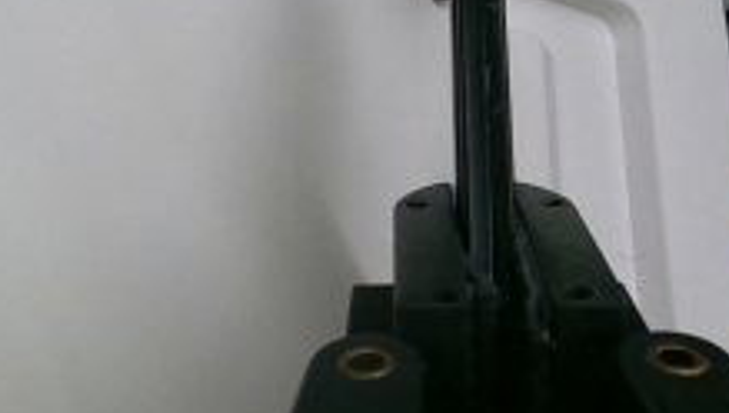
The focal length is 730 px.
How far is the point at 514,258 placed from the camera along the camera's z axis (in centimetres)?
9.1

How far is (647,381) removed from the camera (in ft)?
0.219

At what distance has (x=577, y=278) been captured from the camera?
0.081 meters

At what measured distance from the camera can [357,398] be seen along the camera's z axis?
0.219 ft

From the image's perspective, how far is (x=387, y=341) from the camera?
75mm

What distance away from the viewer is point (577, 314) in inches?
2.98

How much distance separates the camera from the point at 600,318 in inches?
2.98

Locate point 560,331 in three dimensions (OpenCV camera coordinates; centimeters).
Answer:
(2.1, 1.3, 7.6)

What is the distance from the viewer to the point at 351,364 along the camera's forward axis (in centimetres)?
7.3

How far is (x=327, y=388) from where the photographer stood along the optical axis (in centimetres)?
6.8
